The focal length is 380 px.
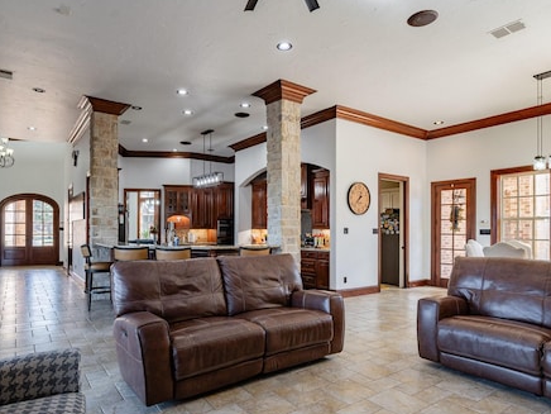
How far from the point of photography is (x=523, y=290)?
3.36 meters

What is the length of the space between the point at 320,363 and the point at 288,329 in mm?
592

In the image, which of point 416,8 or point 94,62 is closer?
point 416,8

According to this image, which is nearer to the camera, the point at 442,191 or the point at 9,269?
the point at 442,191

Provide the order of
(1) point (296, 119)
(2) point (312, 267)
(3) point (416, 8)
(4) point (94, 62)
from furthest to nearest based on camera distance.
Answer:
(2) point (312, 267) > (1) point (296, 119) > (4) point (94, 62) > (3) point (416, 8)

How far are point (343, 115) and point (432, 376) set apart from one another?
15.1 feet

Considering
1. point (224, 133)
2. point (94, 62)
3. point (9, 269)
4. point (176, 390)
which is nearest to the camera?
point (176, 390)

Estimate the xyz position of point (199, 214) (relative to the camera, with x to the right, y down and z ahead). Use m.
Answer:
(-2.09, 0.21, 10.36)

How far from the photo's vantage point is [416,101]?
21.1 feet

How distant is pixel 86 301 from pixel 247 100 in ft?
13.6

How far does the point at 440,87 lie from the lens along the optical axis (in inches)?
229

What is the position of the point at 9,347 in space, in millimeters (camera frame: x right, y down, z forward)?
(-2723, 1434, 3774)

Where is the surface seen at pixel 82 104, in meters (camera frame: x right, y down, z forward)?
(-3.21, -1.70, 6.27)

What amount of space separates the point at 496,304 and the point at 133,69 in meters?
4.87

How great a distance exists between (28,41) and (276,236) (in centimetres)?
385

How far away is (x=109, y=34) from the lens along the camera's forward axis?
13.4 ft

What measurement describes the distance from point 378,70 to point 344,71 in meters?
0.44

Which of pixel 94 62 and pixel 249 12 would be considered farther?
pixel 94 62

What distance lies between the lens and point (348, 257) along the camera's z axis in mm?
6720

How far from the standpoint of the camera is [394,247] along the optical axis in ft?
26.5

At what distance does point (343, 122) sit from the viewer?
6.78 meters

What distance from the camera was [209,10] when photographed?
12.2ft

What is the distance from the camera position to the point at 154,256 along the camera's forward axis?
577cm
